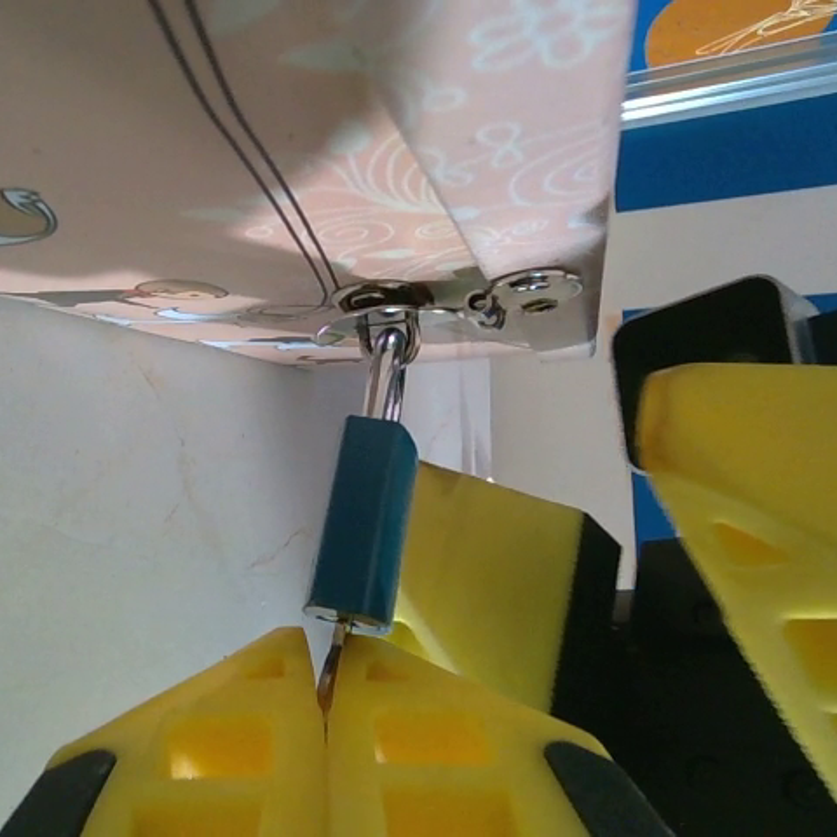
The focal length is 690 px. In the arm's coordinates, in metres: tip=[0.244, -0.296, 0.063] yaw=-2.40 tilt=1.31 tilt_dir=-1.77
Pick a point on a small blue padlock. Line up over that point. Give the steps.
Small blue padlock: at (363, 518)
Spot straight below the gripper: (329, 672)
Offset right in the image ≈ -0.006 m (as if seen from straight overhead; perspective puts the point's pixel right of the landing spot)
Offset up in the image ≈ 0.022 m
Image right, in the arm's axes = (cos(yaw), sin(yaw)) = (cos(-2.40), sin(-2.40)) = (-0.737, -0.675)
Image up, in the arm's axes = (-sin(yaw), cos(yaw)) = (0.675, -0.737)
Move = offset right × image right + offset up × image up = -0.006 × (-0.737, -0.675) + 0.022 × (0.675, -0.737) = (0.019, -0.012) m
New position = tip + move = (0.244, -0.296) + (0.019, -0.012) = (0.263, -0.308) m
Distance to move = √(0.019² + (-0.012)²) = 0.022 m
Lined up to begin with (within 0.02 m)? 0.022 ≥ 0.02, so no
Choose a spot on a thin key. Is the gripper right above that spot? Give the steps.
Thin key: at (330, 675)
Spot straight below the gripper: (329, 672)
Offset right in the image ≈ -0.016 m
Offset up in the image ≈ 0.004 m
Image right, in the arm's axes = (cos(yaw), sin(yaw)) = (cos(-2.40), sin(-2.40)) = (-0.737, -0.675)
Image up, in the arm's axes = (-sin(yaw), cos(yaw)) = (0.675, -0.737)
Move = offset right × image right + offset up × image up = -0.016 × (-0.737, -0.675) + 0.004 × (0.675, -0.737) = (0.014, 0.008) m
New position = tip + move = (0.244, -0.296) + (0.014, 0.008) = (0.258, -0.288) m
Distance to move = √(0.014² + 0.008²) = 0.016 m
Lined up (within 0.02 m)? 0.016 < 0.02, so yes
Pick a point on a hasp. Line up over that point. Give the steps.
Hasp: at (442, 311)
Spot straight below the gripper: (329, 672)
Offset right in the image ≈ 0.024 m
Offset up in the image ≈ 0.057 m
Image right, in the arm's axes = (cos(yaw), sin(yaw)) = (cos(-2.40), sin(-2.40)) = (-0.737, -0.675)
Image up, in the arm's axes = (-sin(yaw), cos(yaw)) = (0.675, -0.737)
Move = offset right × image right + offset up × image up = 0.024 × (-0.737, -0.675) + 0.057 × (0.675, -0.737) = (0.021, -0.058) m
New position = tip + move = (0.244, -0.296) + (0.021, -0.058) = (0.265, -0.354) m
Distance to move = √(0.021² + (-0.058)²) = 0.062 m
Lined up to begin with (within 0.02 m)? 0.062 ≥ 0.02, so no
